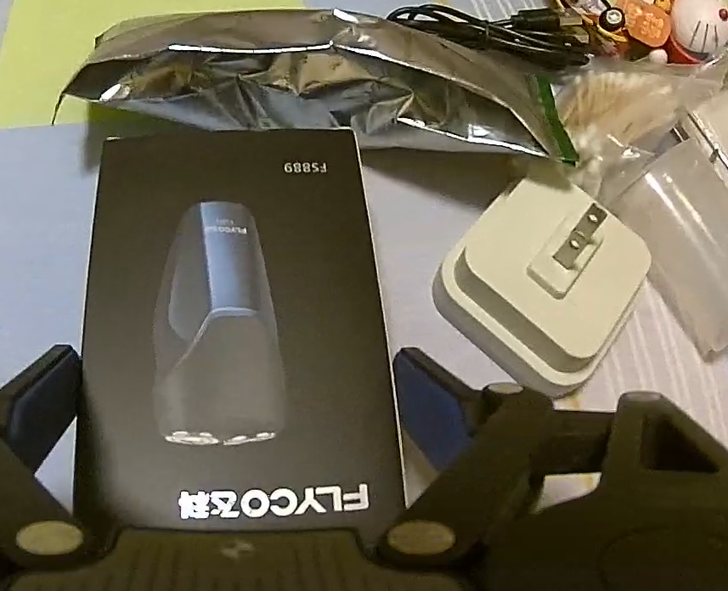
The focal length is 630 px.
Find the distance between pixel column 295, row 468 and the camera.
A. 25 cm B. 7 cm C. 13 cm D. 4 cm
C. 13 cm
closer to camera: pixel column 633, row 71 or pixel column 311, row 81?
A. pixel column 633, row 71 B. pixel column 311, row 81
B. pixel column 311, row 81
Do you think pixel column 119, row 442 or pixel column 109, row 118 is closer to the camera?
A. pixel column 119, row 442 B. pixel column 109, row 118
A. pixel column 119, row 442
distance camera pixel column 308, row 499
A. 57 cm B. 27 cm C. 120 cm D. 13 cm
D. 13 cm
